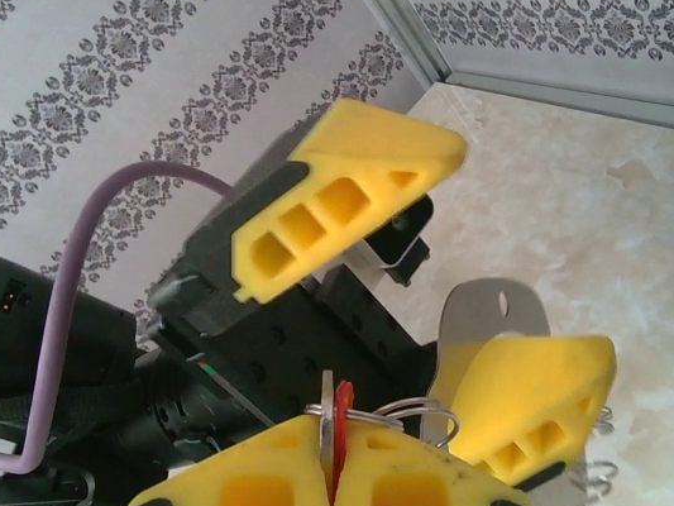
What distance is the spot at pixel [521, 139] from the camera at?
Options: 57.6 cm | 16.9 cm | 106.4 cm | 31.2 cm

57.6 cm

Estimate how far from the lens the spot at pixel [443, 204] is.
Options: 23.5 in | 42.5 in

23.5 in

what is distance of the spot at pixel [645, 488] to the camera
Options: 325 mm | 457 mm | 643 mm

325 mm

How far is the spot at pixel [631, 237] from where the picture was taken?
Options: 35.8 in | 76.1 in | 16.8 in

16.8 in

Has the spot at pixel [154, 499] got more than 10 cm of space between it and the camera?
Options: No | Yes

No

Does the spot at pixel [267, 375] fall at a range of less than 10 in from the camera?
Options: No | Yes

Yes

